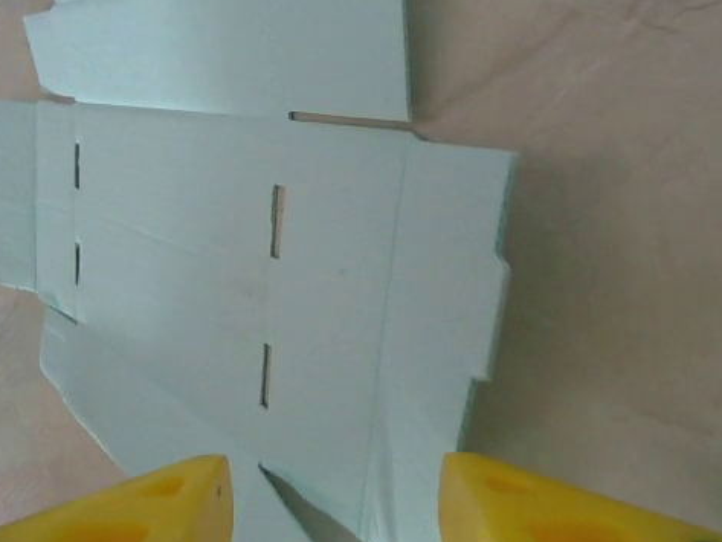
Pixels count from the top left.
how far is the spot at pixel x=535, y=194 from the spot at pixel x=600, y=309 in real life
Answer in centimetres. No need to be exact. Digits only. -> 2
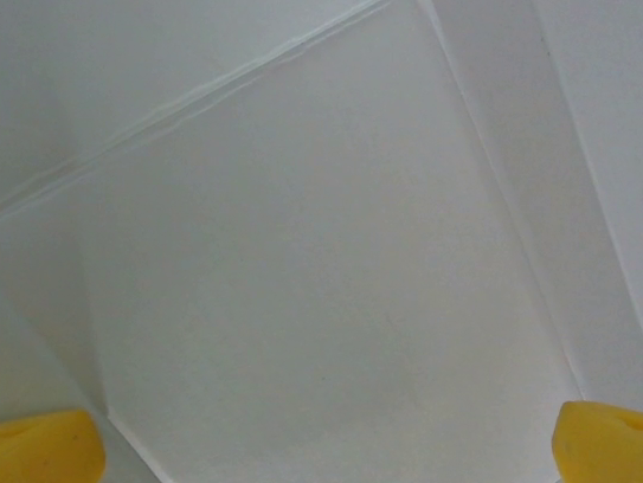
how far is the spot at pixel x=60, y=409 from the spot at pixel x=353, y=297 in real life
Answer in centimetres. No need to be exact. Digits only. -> 7
